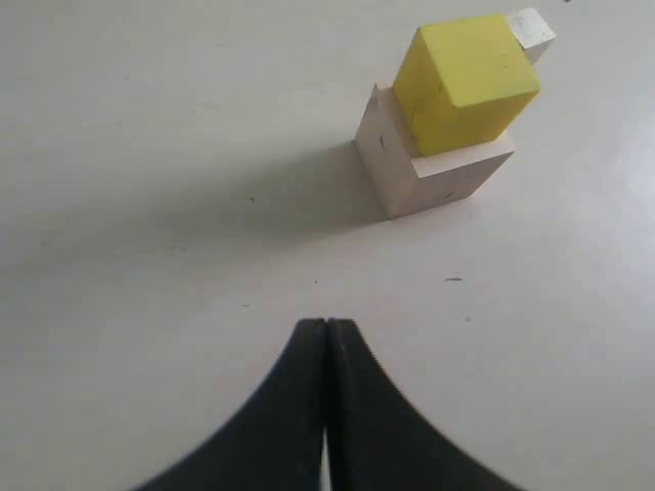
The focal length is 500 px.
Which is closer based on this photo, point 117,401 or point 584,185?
point 117,401

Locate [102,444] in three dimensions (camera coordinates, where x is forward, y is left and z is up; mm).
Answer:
(323, 141, -140)

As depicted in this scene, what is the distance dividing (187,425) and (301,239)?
5.96 inches

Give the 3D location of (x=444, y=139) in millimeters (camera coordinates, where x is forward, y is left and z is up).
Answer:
(328, -77, 54)

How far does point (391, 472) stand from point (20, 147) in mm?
416

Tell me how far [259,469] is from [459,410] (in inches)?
13.12

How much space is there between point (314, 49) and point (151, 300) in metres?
0.264

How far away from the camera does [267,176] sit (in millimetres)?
410

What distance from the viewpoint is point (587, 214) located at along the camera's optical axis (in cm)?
43.8

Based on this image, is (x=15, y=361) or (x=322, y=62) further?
(x=322, y=62)

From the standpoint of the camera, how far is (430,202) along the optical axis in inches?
15.82

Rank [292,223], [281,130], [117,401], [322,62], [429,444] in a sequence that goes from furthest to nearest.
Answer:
[322,62]
[281,130]
[292,223]
[117,401]
[429,444]

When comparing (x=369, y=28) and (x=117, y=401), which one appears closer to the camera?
(x=117, y=401)

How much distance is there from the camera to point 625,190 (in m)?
0.453

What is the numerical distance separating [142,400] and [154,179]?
6.42 inches

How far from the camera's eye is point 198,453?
0.216 feet

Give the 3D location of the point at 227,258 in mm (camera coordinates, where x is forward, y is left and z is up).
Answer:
(379, 74, -27)

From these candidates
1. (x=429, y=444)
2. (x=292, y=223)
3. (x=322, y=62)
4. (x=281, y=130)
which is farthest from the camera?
(x=322, y=62)

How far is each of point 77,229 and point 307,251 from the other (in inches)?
6.67

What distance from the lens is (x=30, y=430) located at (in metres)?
0.320

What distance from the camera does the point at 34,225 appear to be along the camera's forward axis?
368 millimetres

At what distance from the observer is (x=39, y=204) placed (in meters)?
0.375

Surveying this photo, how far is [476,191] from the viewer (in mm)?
431
